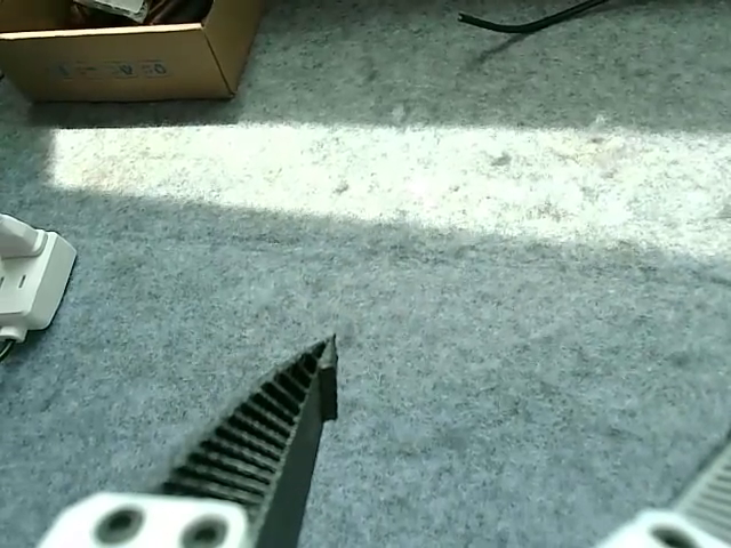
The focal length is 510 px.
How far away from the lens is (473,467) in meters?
0.202

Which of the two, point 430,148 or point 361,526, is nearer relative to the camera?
point 361,526

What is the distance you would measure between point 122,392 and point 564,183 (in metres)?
0.237

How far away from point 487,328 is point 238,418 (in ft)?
0.499

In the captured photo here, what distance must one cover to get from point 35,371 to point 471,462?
20.8 cm

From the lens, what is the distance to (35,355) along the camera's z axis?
255mm

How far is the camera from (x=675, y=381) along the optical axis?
0.678ft

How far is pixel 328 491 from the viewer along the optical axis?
0.666 ft

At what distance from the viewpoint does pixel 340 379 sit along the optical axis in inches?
8.90

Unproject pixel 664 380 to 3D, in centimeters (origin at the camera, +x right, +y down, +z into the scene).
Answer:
(12.0, 4.3, 20.8)

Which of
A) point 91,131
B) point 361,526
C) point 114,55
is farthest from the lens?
point 91,131

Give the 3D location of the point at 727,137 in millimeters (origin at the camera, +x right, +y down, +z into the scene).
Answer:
(185, -70, 263)

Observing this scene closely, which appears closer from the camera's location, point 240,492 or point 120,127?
point 240,492

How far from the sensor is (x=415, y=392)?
0.219 m

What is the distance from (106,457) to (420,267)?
163 mm

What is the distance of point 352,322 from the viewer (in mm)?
239

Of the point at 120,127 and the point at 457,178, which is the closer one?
the point at 457,178

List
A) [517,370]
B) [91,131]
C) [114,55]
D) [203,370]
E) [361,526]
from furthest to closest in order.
[91,131] > [114,55] > [203,370] > [517,370] > [361,526]

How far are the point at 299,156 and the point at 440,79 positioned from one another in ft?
0.325

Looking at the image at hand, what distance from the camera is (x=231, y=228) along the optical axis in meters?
0.278

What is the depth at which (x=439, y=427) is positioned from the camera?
0.210 meters

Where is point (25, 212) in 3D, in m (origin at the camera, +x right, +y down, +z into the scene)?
(-0.201, -0.036, 0.305)

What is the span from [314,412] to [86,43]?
298 mm
